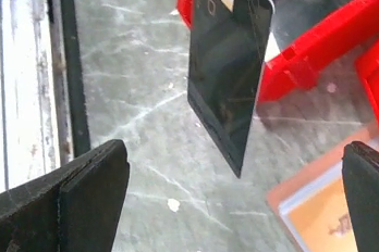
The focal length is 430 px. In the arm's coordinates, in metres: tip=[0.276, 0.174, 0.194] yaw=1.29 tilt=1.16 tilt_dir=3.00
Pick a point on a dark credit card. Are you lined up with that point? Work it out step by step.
Dark credit card: pixel (230, 74)
Going straight down, the gripper lands at: (318, 180)
Error right in the picture ~ -0.006 m
Error up in the picture ~ 0.028 m
Picture right, in the arm's axes = (cos(yaw), sin(yaw)) = (cos(1.29), sin(1.29)) = (0.277, 0.961)
Picture up, in the arm's axes = (-sin(yaw), cos(yaw)) = (-0.961, 0.277)
Move = error right * picture right + error up * picture up = -0.006 * (0.277, 0.961) + 0.028 * (-0.961, 0.277) = (-0.029, 0.002) m
New position = tip + move = (0.276, 0.174) + (-0.029, 0.002) = (0.247, 0.176) m
Length of the move = sqrt((-0.029)**2 + 0.002**2) = 0.029 m
Lined up (within 0.02 m)? 0.029 >= 0.02, so no
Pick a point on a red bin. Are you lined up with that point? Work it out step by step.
Red bin: pixel (374, 14)
Going straight down, the gripper lands at: (318, 180)
Error right in the picture ~ 0.047 m
Error up in the picture ~ 0.105 m
Picture right, in the arm's axes = (cos(yaw), sin(yaw)) = (cos(1.29), sin(1.29)) = (0.277, 0.961)
Picture up, in the arm's axes = (-sin(yaw), cos(yaw)) = (-0.961, 0.277)
Move = error right * picture right + error up * picture up = 0.047 * (0.277, 0.961) + 0.105 * (-0.961, 0.277) = (-0.088, 0.074) m
New position = tip + move = (0.276, 0.174) + (-0.088, 0.074) = (0.188, 0.248) m
Length of the move = sqrt((-0.088)**2 + 0.074**2) = 0.115 m
Lined up (within 0.02 m)? 0.115 >= 0.02, so no
